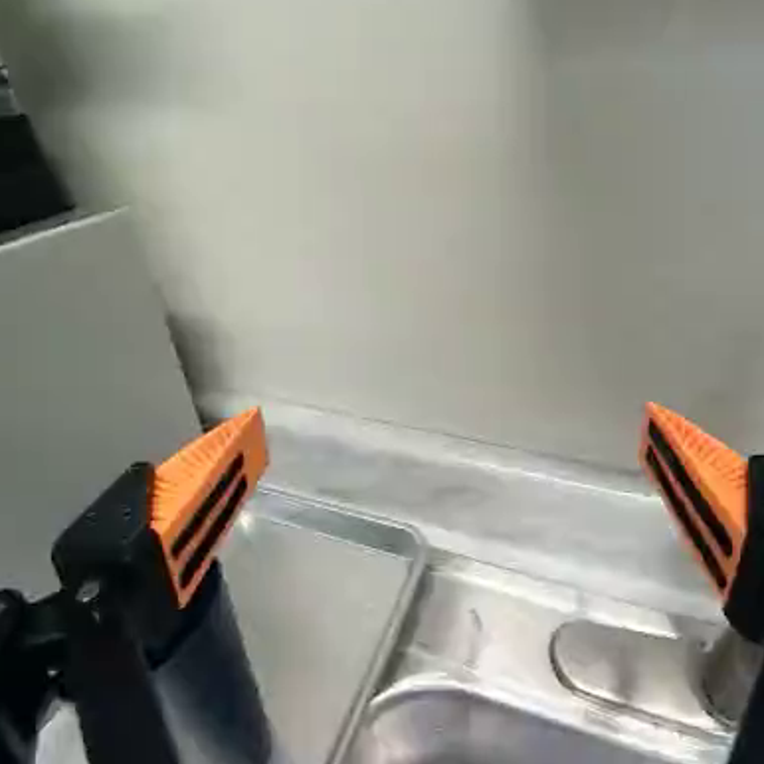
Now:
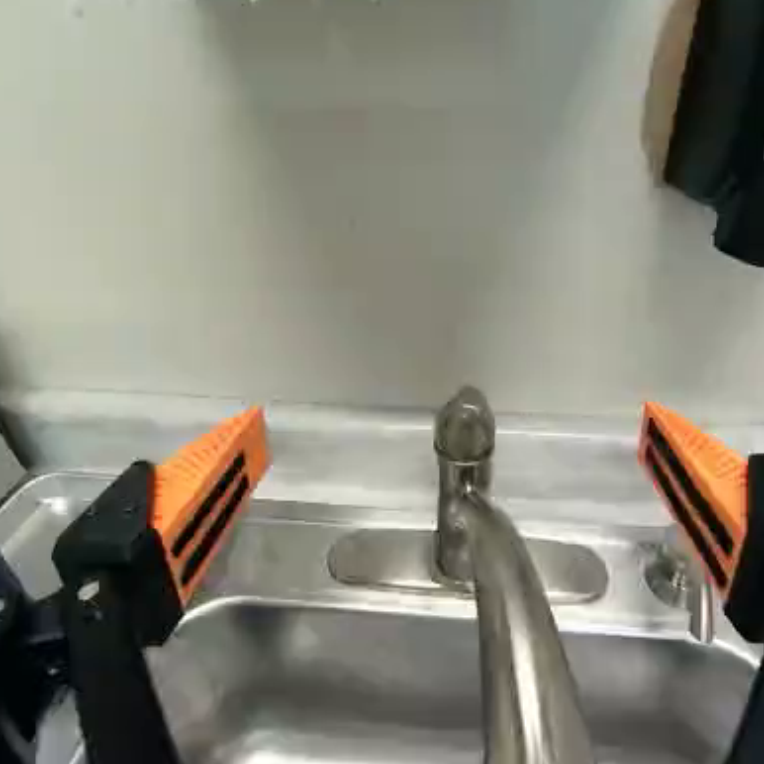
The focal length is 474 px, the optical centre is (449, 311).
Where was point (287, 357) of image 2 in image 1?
[514, 395]
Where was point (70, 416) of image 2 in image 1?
[269, 426]
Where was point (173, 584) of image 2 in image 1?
on the gripper
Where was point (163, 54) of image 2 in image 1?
[463, 41]
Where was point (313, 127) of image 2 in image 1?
[625, 127]
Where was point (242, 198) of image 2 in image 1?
[511, 209]
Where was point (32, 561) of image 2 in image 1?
hidden
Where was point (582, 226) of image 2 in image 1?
out of view
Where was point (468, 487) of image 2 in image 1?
out of view
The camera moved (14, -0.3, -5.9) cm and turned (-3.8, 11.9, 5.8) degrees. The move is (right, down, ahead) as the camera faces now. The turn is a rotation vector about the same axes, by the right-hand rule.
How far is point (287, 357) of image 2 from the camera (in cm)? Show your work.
In image 1: (514, 395)
Lens distortion: small
Corrected for the turn = (514, 395) rotated by (3.8, -11.9, -5.8) degrees = (422, 360)
Shift in x = 422 - 287 = 135 px
Pixels from centre = 422 - 449 = -27 px
Depth = (focal length × move right - pixels from centre × move ahead) / shift = (474 × 14 - (-27) × (-5.9)) / 135 = (6636 - 159.3) / 135 = 6476.7 / 135 = 48.0 cm
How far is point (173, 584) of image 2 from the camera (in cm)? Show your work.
In image 1: it moves with the camera, so can't triangulate
Depth ≈ 12.2 cm
